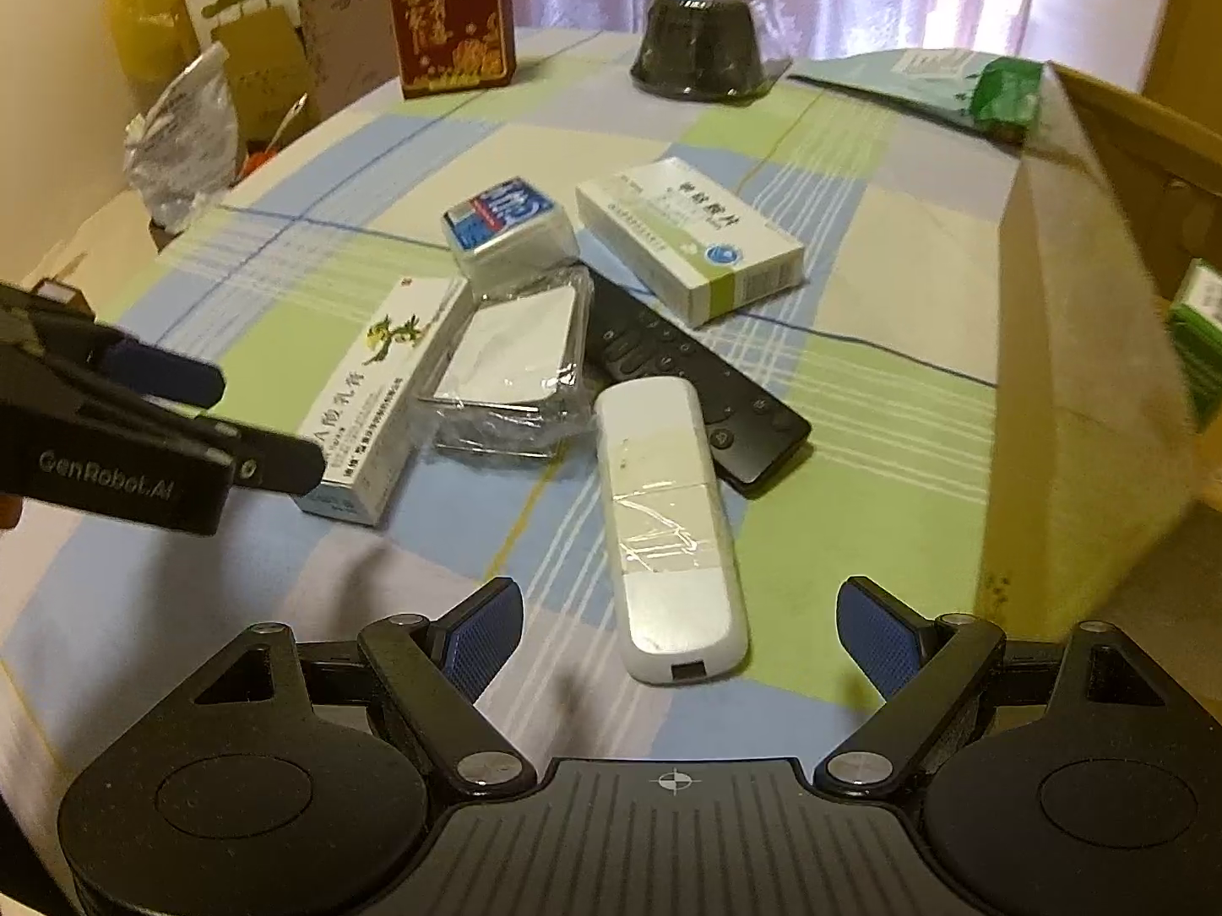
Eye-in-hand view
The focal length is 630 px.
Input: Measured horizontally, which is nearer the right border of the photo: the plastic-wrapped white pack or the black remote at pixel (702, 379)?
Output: the black remote
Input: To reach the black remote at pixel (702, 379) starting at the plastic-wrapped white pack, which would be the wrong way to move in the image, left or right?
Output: left
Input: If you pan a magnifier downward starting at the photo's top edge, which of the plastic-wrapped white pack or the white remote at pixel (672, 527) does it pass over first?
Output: the plastic-wrapped white pack
